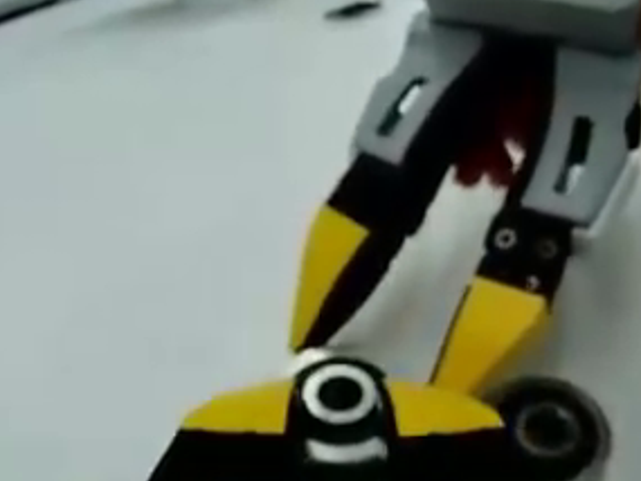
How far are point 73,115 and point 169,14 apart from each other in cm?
43.0

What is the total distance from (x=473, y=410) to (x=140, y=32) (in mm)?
662

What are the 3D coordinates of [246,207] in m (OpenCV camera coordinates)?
(-0.038, -0.016, 0.241)

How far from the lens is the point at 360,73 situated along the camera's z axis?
404 mm

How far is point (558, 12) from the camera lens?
0.117 meters

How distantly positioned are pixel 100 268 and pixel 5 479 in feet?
0.360

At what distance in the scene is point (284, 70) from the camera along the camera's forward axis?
0.420 m

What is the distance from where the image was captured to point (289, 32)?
0.536 m

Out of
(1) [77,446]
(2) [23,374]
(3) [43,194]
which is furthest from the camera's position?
(3) [43,194]

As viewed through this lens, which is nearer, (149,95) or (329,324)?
(329,324)

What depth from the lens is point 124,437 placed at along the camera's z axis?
0.453ft

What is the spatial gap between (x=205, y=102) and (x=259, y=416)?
1.020 feet

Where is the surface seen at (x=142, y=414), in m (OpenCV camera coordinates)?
(-0.059, 0.060, 0.146)

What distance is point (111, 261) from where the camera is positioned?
0.208 metres

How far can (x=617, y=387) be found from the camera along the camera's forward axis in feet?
0.465

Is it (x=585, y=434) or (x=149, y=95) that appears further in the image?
(x=149, y=95)

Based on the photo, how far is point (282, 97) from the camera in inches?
14.27

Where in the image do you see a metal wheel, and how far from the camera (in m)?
(340,403), 0.131 m
